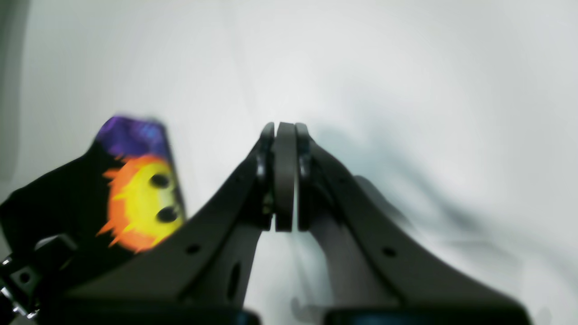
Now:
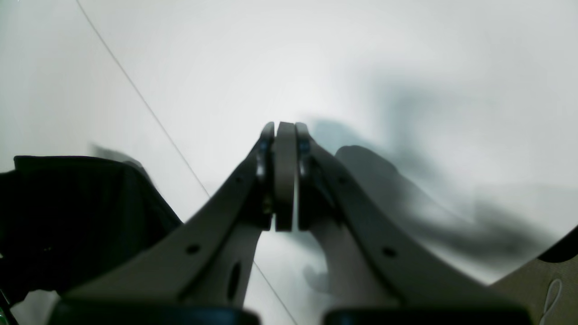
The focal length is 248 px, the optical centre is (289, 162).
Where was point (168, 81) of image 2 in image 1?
[283, 97]
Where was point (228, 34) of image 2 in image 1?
[367, 80]
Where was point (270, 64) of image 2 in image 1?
[402, 127]
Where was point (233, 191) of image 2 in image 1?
on the gripper
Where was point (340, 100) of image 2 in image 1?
[465, 193]
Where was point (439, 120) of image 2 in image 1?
[561, 253]
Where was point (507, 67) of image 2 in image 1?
out of view
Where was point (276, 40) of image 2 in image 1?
[418, 107]
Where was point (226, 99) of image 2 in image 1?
[340, 140]
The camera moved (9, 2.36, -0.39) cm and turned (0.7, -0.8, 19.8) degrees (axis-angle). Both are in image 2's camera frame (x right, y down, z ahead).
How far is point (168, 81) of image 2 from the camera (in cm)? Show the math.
In image 1: (283, 97)
Lens distortion: small
Corrected for the turn = (283, 97) rotated by (-0.7, 0.8, -19.8) degrees = (265, 105)
Disparity in x = 265 − 168 = 97 px
Pixels from centre = 265 − 289 = -24 px
Depth = (focal length × move right − pixels from centre × move ahead) / disparity = (248 × 9 − (-24) × (-0.39)) / 97 = (2232 − 9.36) / 97 = 2222.64 / 97 = 22.9 cm
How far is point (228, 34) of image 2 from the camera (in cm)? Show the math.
In image 1: (367, 80)
Lens distortion: small
Corrected for the turn = (367, 80) rotated by (-0.7, 0.8, -19.8) degrees = (338, 61)
Disparity in x = 338 − 228 = 110 px
Pixels from centre = 338 − 289 = 49 px
Depth = (focal length × move right − pixels from centre × move ahead) / disparity = (248 × 9 − 49 × (-0.39)) / 110 = (2232 − (-19.11)) / 110 = 2251.11 / 110 = 20.5 cm
